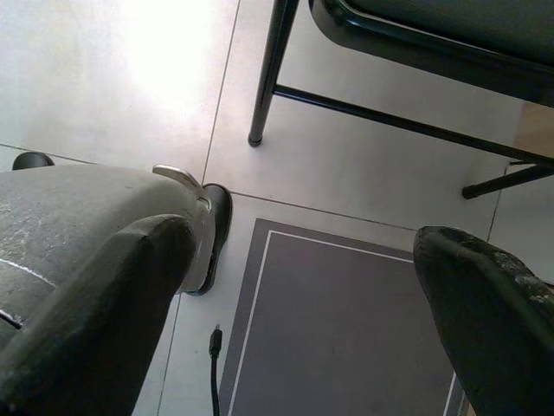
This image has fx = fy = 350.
Distance of the dark grey mat at column 337, row 329 from the lens? Use inches.

Approximately 25.6 inches.

The dark grey mat at column 337, row 329 is how far from pixel column 467, row 215? Use inches.

Approximately 12.6 inches.

How far is pixel column 467, row 215 from me, looking through this camera? Use inches.

Approximately 25.4 inches.

Can you estimate how far pixel column 478, row 289 is from pixel column 353, row 332? Use inches.

Approximately 24.9 inches.

How far does the camera sit from pixel column 250, row 140? Use inches.

Approximately 24.0 inches.

